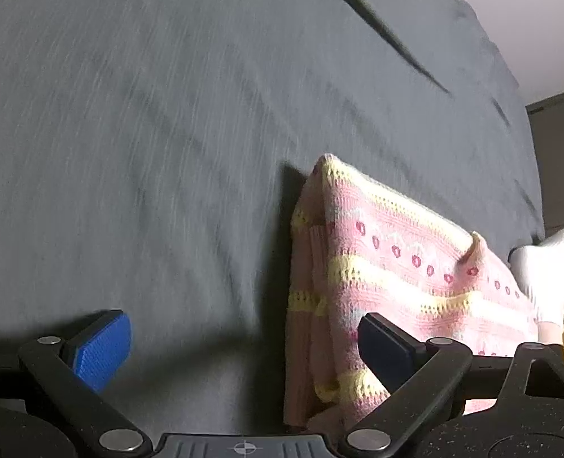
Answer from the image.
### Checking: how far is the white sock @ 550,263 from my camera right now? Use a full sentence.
Measured from the camera, the white sock @ 550,263 is 18.2 inches away.

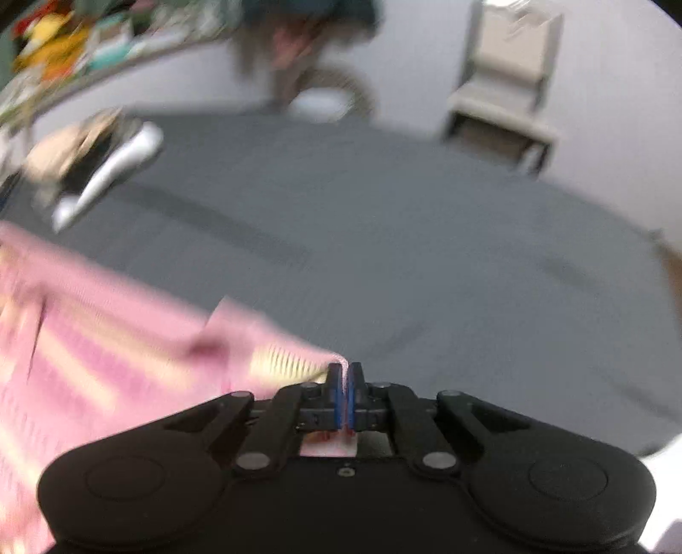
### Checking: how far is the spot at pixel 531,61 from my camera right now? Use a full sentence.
Measured from the camera, the spot at pixel 531,61 is 36.3 inches away.

